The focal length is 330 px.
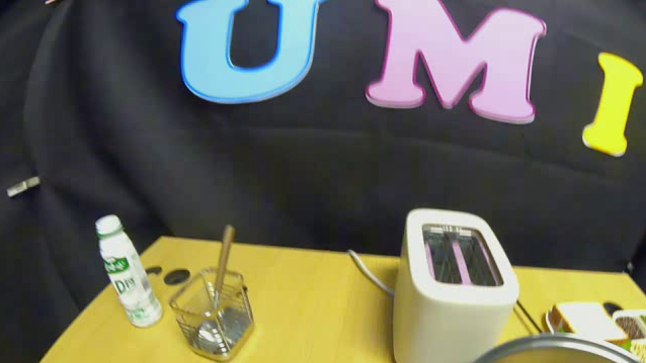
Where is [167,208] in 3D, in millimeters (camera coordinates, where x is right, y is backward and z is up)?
(-402, -770, -57)

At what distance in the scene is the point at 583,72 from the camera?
1.785 ft

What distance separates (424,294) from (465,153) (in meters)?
0.47

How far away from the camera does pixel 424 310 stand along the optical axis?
0.960 ft

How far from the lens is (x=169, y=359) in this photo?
366mm

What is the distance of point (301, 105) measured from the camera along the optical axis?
676 millimetres

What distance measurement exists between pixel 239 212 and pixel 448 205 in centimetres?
48.8

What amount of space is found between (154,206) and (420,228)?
67.3 cm

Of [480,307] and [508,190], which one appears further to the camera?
[508,190]

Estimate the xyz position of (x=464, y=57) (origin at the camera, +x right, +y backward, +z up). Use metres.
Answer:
(0.272, -0.593, 0.315)

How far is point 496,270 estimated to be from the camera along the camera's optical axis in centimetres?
31.9

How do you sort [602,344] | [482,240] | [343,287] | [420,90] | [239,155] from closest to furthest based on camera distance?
[602,344]
[482,240]
[343,287]
[420,90]
[239,155]

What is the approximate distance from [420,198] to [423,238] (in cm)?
30.7

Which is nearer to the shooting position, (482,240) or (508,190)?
(482,240)

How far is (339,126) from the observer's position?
681 millimetres

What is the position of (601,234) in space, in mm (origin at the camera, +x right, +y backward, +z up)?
(766, -646, -114)

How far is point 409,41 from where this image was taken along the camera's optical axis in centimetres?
60.2

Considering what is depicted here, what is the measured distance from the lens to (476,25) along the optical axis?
1.854 ft

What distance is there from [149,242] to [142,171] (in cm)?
22.5

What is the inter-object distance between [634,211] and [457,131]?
625mm

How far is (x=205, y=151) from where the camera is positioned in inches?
28.60

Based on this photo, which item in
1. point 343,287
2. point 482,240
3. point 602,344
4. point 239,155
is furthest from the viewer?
point 239,155

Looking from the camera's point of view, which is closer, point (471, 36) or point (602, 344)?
point (602, 344)
